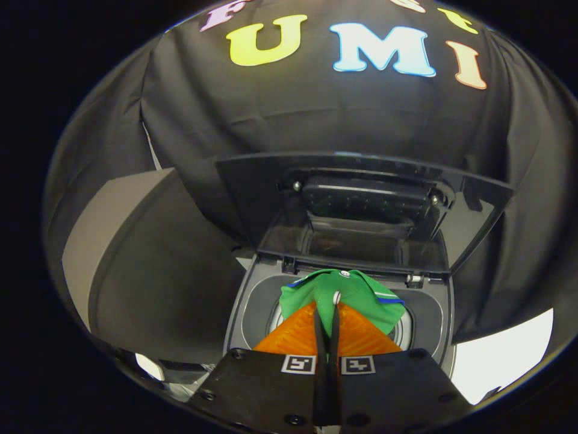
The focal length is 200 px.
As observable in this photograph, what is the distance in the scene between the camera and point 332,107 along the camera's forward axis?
0.581 m

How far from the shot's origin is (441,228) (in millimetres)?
190

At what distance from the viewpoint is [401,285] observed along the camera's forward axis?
271 mm

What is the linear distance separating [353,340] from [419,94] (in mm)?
786

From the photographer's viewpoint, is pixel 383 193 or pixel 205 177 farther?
pixel 205 177

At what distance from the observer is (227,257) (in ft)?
1.363

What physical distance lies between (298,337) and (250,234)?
0.246 meters

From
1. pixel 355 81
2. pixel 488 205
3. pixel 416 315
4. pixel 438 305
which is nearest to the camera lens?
pixel 488 205

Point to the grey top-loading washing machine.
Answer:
(243, 307)

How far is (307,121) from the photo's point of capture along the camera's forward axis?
63.9 cm

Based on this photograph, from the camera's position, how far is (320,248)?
295 millimetres

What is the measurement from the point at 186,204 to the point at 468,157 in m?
0.987

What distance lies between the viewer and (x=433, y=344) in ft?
0.573

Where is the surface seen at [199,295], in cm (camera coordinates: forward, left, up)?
(31.9, 17.8, -16.2)

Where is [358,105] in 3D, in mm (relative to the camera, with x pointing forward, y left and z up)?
(548, -211, 449)

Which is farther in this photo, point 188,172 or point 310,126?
point 188,172

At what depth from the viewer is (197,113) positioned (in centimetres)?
67.0

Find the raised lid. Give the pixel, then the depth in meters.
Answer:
[363,208], 0.212 meters

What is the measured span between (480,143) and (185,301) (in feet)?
3.677

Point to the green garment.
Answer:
[339,295]
